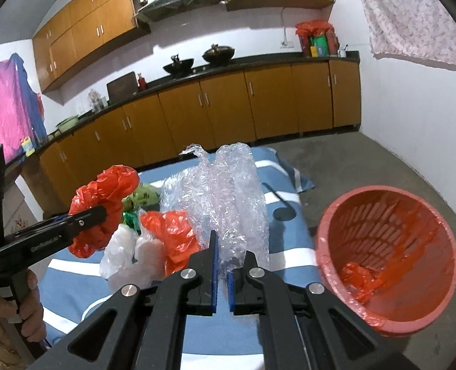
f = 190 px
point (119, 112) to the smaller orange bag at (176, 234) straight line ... 1.8 metres
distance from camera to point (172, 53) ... 1.7 metres
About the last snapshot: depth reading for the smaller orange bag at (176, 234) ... 0.2 metres
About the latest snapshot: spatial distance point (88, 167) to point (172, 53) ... 1.6 metres
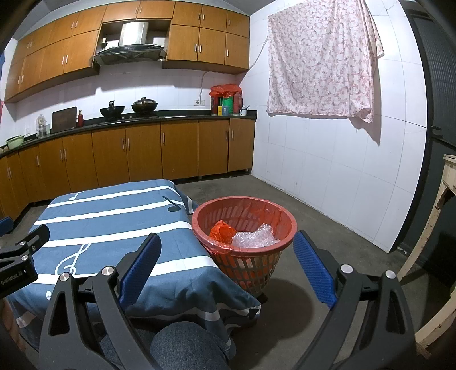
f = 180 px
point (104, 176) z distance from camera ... 1.5 metres
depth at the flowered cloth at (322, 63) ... 1.1 metres
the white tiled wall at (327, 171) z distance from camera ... 1.3 metres
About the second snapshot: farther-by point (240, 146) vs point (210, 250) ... 1.8 metres
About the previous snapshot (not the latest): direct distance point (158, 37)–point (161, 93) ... 0.9 metres
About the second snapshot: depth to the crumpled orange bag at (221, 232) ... 0.4 metres
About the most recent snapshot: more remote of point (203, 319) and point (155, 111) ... point (155, 111)
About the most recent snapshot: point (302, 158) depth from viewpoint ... 1.6 metres
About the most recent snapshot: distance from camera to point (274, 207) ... 0.5 metres
